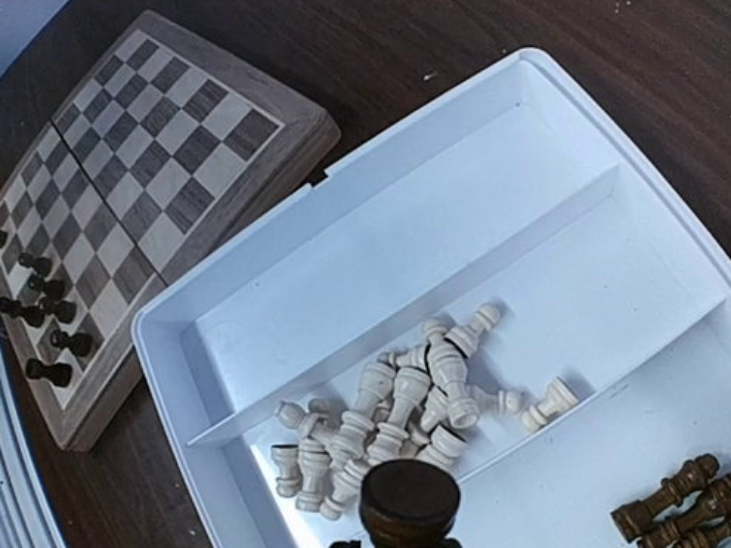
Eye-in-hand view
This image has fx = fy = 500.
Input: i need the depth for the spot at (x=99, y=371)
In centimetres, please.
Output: 28.9
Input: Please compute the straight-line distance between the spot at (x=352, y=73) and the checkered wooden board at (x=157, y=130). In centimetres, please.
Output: 14.9
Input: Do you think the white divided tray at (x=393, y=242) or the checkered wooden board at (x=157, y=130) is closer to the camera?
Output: white divided tray
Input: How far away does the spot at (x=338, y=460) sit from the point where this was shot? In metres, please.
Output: 0.219
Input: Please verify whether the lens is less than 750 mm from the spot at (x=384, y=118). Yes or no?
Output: Yes
